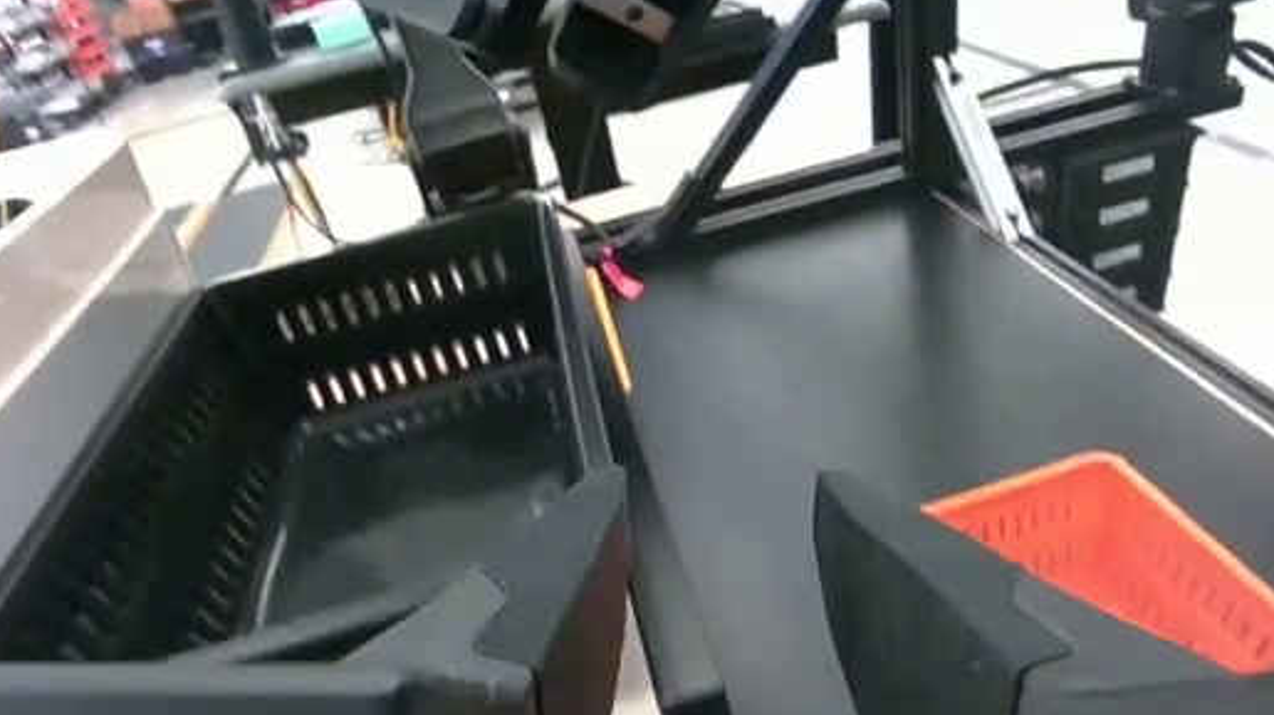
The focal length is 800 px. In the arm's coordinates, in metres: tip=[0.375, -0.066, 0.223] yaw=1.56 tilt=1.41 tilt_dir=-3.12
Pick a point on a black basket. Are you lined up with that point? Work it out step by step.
Black basket: pixel (347, 453)
Spot straight below the gripper: below the picture
Offset right in the picture ≈ -0.122 m
Offset up in the picture ≈ 0.124 m
Picture right, in the arm's axes = (cos(yaw), sin(yaw)) = (cos(1.56), sin(1.56)) = (0.011, 1.000)
Picture up, in the arm's axes = (-sin(yaw), cos(yaw)) = (-1.000, 0.011)
Move = offset right * picture right + offset up * picture up = -0.122 * (0.011, 1.000) + 0.124 * (-1.000, 0.011) = (-0.125, -0.121) m
New position = tip + move = (0.375, -0.066) + (-0.125, -0.121) = (0.250, -0.187) m
Distance to move = sqrt((-0.125)^2 + (-0.121)^2) = 0.174 m
Lined up (within 0.02 m)? 0.174 >= 0.02, so no
